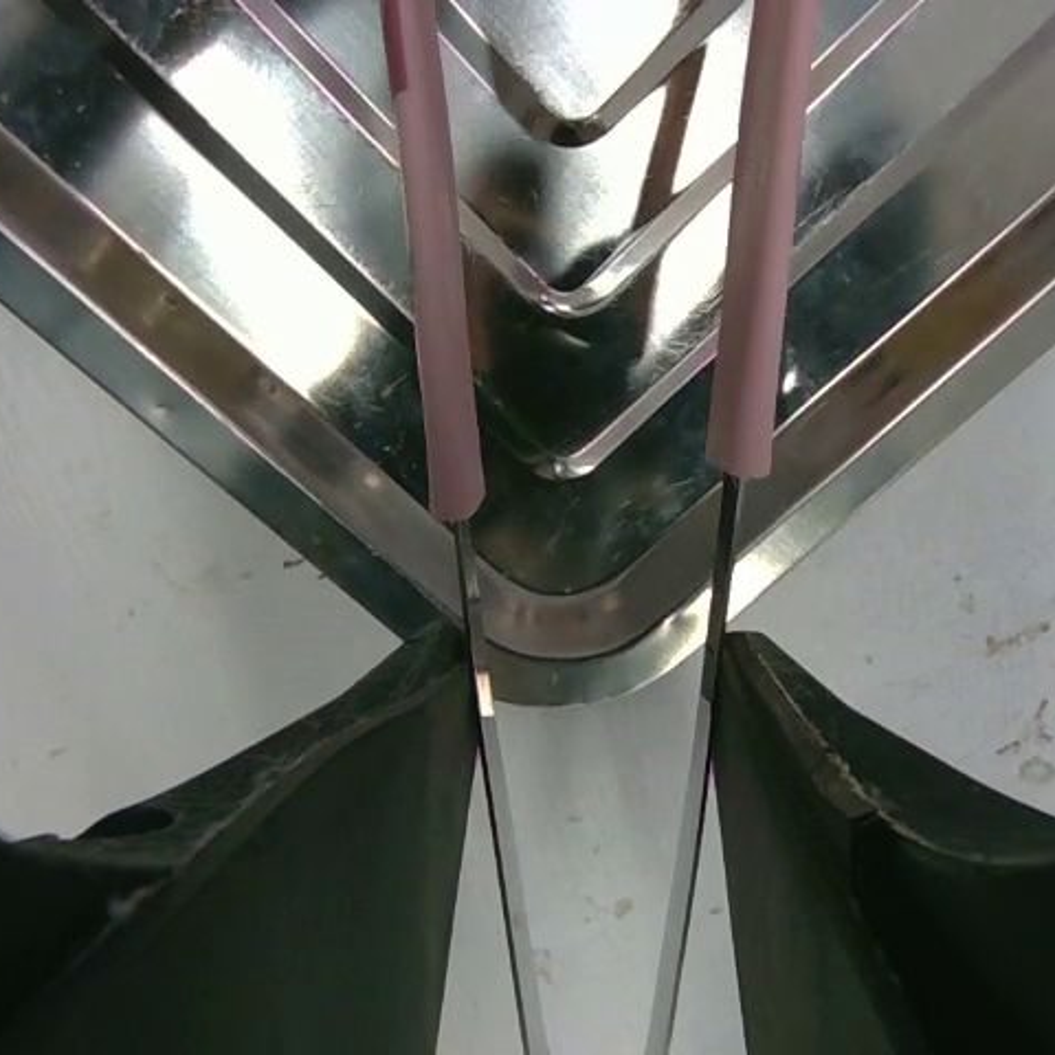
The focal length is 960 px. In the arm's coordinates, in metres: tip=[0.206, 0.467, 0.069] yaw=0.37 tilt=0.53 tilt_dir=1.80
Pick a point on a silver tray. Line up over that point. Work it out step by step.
Silver tray: pixel (128, 148)
Where the gripper would land: (573, 530)
Offset right in the picture ≈ -0.078 m
Offset up in the picture ≈ 0.073 m
Picture right, in the arm's axes = (cos(yaw), sin(yaw)) = (cos(0.37), sin(0.37)) = (0.932, 0.362)
Picture up, in the arm's axes = (-sin(yaw), cos(yaw)) = (-0.362, 0.932)
Move = offset right * picture right + offset up * picture up = -0.078 * (0.932, 0.362) + 0.073 * (-0.362, 0.932) = (-0.099, 0.040) m
New position = tip + move = (0.206, 0.467) + (-0.099, 0.040) = (0.107, 0.507) m
Distance to move = sqrt((-0.099)^2 + 0.040^2) = 0.107 m
Lined up before the move (within 0.02 m)? 0.107 >= 0.02, so no
